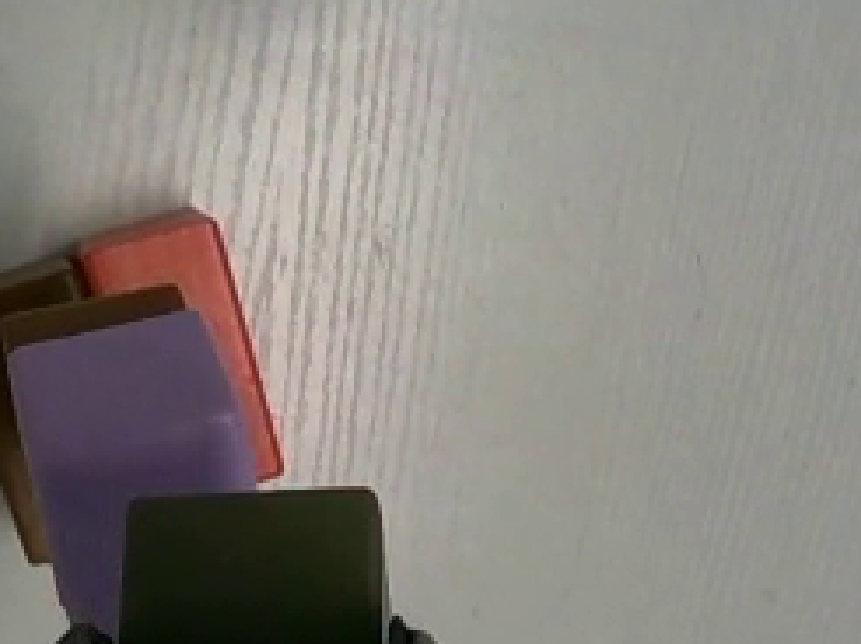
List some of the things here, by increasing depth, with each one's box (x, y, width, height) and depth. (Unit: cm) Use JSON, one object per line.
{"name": "purple block", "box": [7, 312, 249, 325], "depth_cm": 19.1}
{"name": "brown wooden block", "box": [0, 287, 186, 67], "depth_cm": 22.0}
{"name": "red block", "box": [77, 206, 207, 277], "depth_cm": 28.8}

